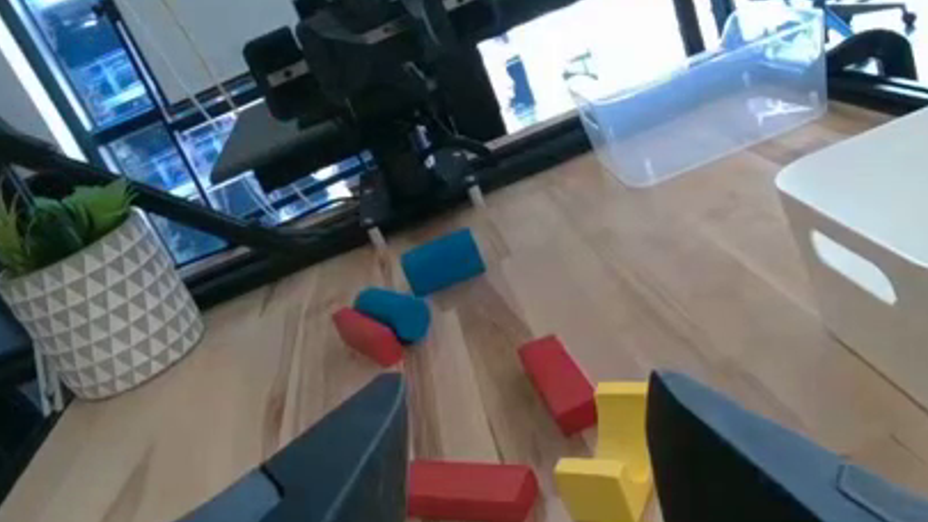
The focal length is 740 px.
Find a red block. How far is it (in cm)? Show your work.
Position in the image: (459, 491)
Opposite edges: (470, 519), (473, 462)
Size in the image = sqrt((473 - 470)^2 + (519 - 462)^2) = 57 px
Physical size: about 2.6 cm
Depth = focal length * physical size / size in the image = 740 * 2.6 / 57 = 33.8 cm
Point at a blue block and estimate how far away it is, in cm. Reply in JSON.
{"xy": [388, 305], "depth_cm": 52.9}
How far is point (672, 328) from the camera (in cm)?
42.1
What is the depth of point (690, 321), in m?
0.422
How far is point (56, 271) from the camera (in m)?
0.591
